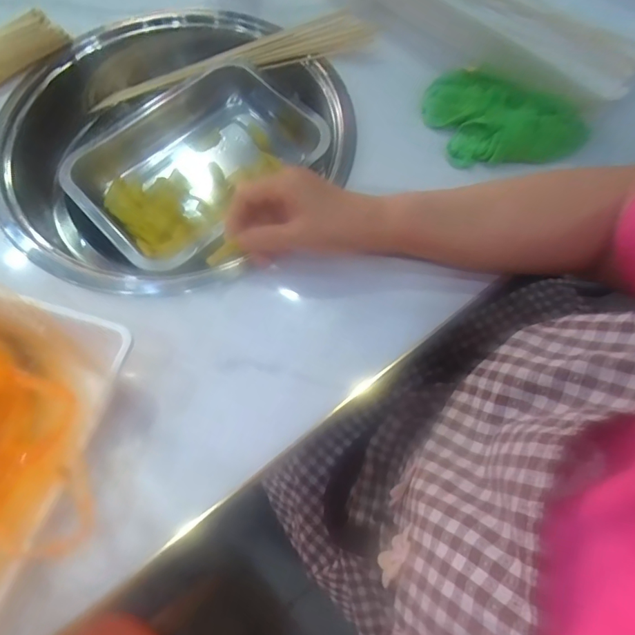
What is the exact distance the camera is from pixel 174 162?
55.9 centimetres

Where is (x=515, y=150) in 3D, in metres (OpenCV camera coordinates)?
(0.208, -0.176, 0.480)

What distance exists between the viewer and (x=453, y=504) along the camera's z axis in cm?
30.1

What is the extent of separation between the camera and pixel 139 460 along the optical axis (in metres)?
0.372

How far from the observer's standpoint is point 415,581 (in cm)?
28.9

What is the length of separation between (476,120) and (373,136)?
212 mm

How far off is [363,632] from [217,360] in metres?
0.349

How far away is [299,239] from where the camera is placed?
1.338 feet

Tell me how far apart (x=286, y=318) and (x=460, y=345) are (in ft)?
1.060

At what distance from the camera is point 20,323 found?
0.348 meters

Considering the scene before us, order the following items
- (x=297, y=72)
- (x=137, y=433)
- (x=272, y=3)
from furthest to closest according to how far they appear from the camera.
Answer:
1. (x=272, y=3)
2. (x=297, y=72)
3. (x=137, y=433)

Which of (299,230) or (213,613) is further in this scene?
(213,613)

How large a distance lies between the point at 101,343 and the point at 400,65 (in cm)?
48.2

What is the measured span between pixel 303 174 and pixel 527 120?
262mm

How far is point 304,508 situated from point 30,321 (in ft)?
1.230

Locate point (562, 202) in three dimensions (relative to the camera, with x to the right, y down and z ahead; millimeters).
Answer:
(201, -94, 375)

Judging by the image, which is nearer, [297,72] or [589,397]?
[589,397]

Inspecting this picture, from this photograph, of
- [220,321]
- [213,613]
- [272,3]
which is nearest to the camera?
[220,321]

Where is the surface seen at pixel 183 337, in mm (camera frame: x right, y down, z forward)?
(-122, 18, 417)

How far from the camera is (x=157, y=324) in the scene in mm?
420

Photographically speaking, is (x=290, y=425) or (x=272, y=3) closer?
(x=290, y=425)

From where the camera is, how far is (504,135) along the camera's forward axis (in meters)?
0.479

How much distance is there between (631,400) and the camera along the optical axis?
26.0cm
